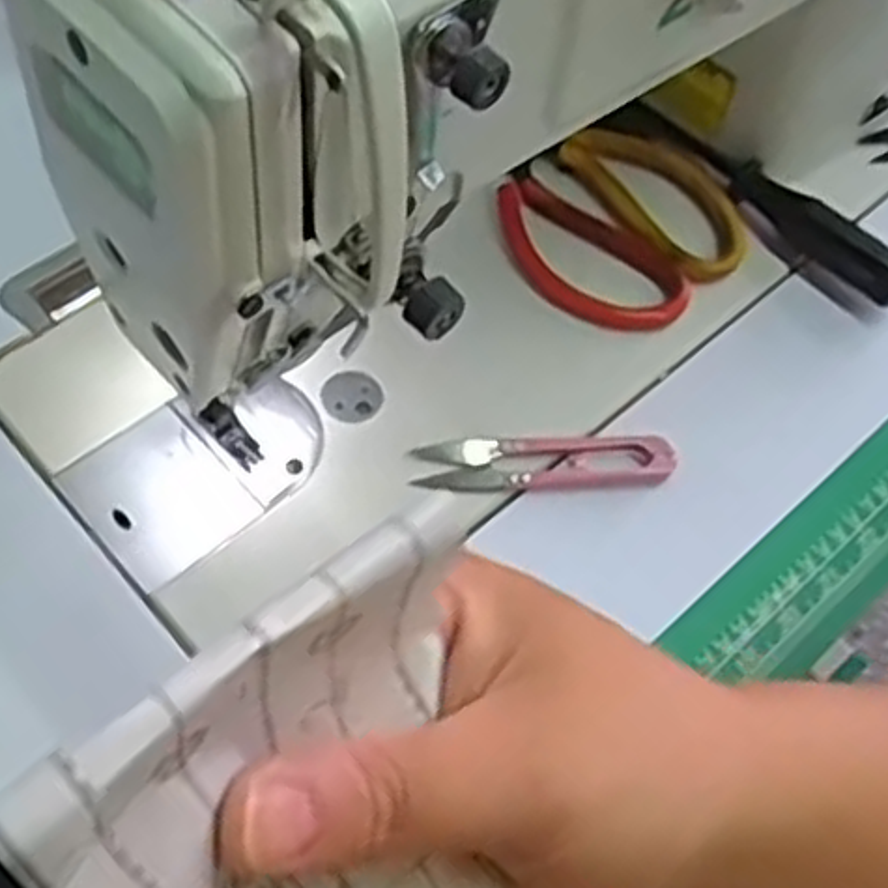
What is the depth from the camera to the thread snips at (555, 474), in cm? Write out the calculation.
Opposite edges: (414, 458), (675, 451)
Real span across the view ≈ 10.2 cm
Apparent span = √((675 - 414)² + (458 - 451)²) = 261 px
Focal length ≈ 1200 px
Depth = focal length · real span / apparent span = 1200 · 10.2 / 261 = 46.9 cm
